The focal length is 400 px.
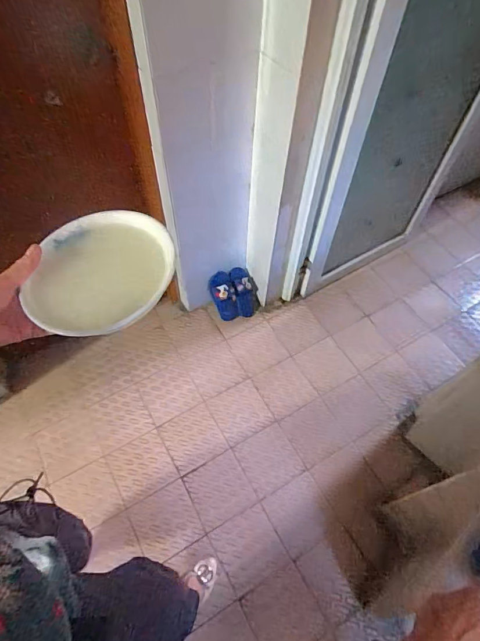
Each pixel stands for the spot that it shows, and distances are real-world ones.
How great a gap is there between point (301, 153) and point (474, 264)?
111.5 cm

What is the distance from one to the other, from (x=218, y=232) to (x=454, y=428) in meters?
1.074

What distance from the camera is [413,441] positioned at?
1397 mm

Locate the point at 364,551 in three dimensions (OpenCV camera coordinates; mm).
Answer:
(379, 703, 1206)

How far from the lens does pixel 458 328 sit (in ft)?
5.400

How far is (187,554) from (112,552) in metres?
0.232

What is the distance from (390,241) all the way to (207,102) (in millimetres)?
1073

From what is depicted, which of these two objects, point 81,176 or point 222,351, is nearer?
point 81,176

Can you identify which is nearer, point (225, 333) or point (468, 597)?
point (468, 597)

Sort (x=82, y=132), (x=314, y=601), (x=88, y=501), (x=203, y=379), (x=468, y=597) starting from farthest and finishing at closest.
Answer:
(x=203, y=379), (x=88, y=501), (x=314, y=601), (x=82, y=132), (x=468, y=597)

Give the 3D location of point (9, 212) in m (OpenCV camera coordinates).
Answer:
(-0.657, -0.309, 1.127)

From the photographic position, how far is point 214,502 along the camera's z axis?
4.314ft

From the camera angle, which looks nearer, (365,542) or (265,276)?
(365,542)

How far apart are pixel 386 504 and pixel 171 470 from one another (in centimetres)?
71.8

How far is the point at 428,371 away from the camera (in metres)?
1.548

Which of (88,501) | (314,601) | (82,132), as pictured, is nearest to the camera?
(82,132)

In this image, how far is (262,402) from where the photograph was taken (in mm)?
1485

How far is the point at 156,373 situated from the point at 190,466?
1.222 ft

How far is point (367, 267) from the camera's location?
176.4 cm

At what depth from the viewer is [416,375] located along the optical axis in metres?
1.540

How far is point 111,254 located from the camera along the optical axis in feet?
1.534

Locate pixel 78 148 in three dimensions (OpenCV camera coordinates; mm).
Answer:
(-430, -460, 1055)

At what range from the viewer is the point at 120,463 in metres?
1.365
